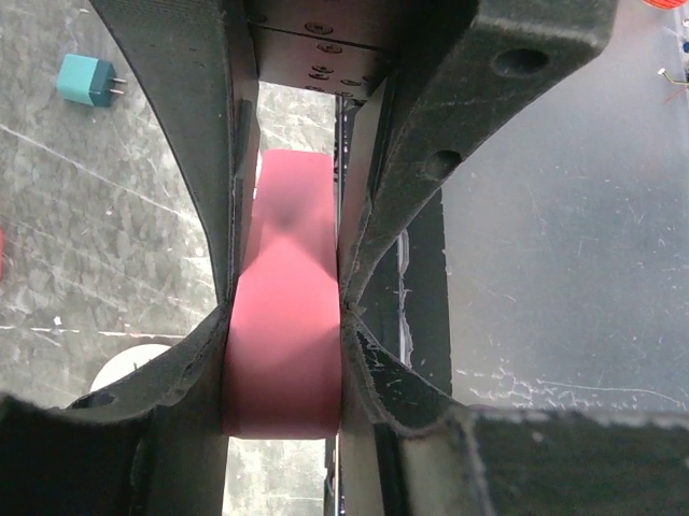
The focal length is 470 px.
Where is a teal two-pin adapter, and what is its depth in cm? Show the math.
Location: (86, 80)
Endpoints: (85, 103), (96, 58)
Span in the image = √((96 - 85)² + (103 - 58)²) = 46 px
Real span ≈ 4.5 cm
Distance from the camera = focal length · real span / span in the image = 470 · 4.5 / 46 = 46.0 cm
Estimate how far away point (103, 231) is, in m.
0.447
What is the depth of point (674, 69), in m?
0.655
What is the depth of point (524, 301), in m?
0.521
